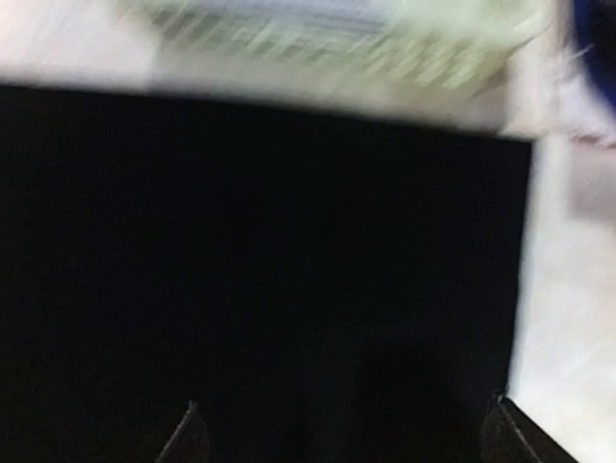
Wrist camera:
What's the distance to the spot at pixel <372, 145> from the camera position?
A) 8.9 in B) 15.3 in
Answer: A
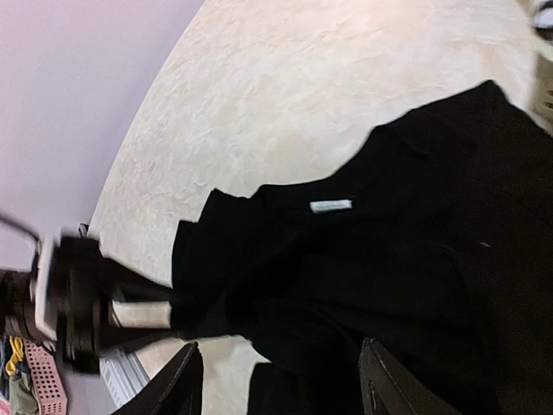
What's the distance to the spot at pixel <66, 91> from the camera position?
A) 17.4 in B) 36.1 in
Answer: A
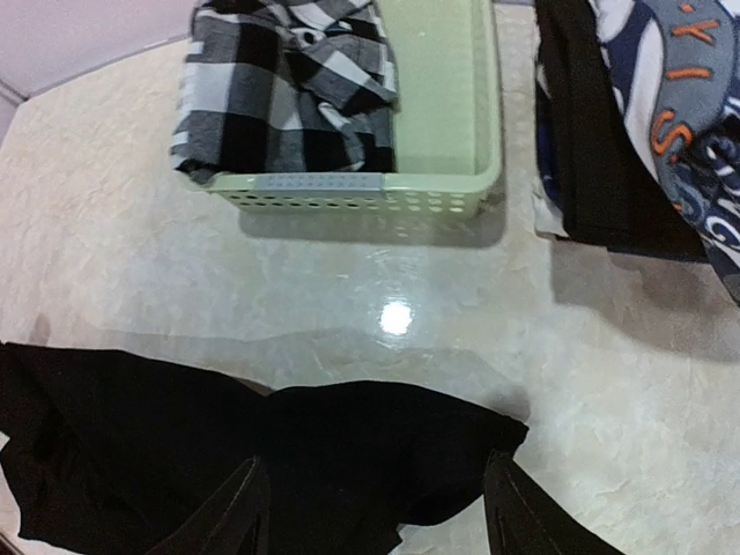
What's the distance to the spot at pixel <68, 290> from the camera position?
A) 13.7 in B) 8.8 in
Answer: A
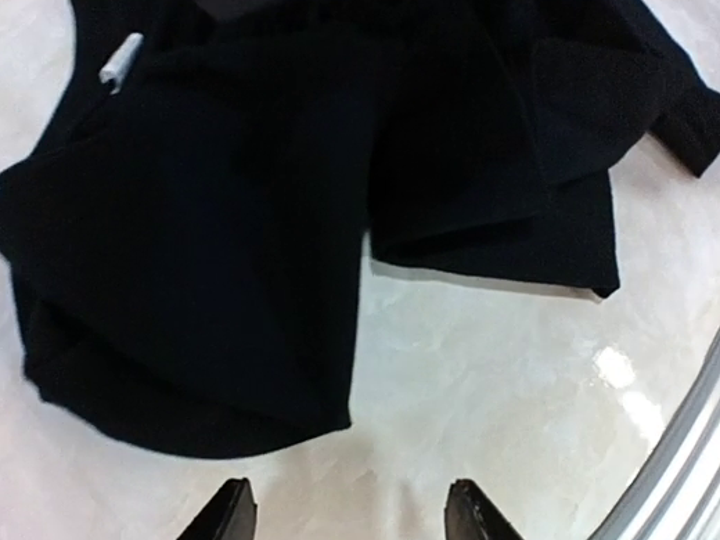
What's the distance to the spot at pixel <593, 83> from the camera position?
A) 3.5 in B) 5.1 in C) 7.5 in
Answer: C
